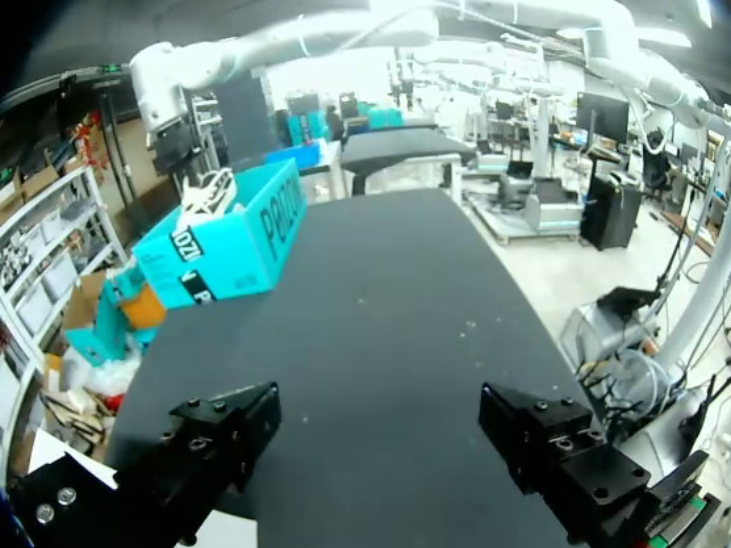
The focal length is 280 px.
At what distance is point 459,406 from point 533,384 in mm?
93

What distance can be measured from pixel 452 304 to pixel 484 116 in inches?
145.03

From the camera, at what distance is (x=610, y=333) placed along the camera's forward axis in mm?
700

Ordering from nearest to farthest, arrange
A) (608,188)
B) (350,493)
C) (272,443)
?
(350,493) < (272,443) < (608,188)

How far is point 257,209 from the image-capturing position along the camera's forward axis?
17.41 inches

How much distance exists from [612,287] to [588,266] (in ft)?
0.80

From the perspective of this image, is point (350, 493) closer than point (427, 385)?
Yes

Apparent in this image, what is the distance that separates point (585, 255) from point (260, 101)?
2410 millimetres

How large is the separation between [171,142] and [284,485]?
60.4 cm

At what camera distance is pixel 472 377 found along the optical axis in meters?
0.28

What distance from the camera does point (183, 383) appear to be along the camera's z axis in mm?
331

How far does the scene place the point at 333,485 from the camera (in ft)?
0.68

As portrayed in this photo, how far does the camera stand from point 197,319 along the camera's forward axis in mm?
448

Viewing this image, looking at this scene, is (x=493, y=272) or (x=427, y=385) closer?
(x=427, y=385)

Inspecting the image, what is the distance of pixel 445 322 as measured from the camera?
359 mm

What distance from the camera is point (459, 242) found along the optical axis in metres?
0.52

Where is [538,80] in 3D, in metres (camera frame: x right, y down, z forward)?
(1.103, -1.305, 1.229)

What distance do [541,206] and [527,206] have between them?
0.587 ft

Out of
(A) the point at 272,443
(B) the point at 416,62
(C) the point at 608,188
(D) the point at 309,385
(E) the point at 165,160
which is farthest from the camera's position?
(C) the point at 608,188

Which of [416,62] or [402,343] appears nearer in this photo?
[402,343]

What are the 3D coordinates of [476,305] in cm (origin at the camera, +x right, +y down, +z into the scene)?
(15.9, 4.4, 37.6)

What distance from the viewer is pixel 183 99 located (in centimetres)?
40.4

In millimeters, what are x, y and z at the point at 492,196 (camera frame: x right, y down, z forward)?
(1168, -738, 2331)
